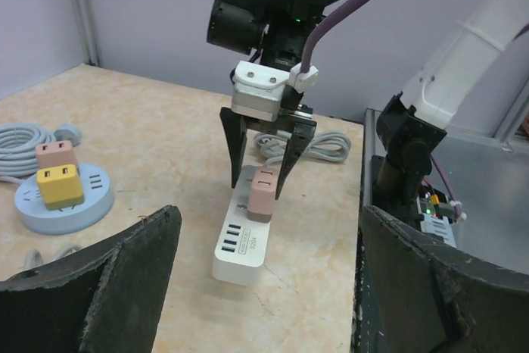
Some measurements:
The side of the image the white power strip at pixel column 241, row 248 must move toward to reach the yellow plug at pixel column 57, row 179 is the left.
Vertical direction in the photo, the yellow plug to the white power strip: down.
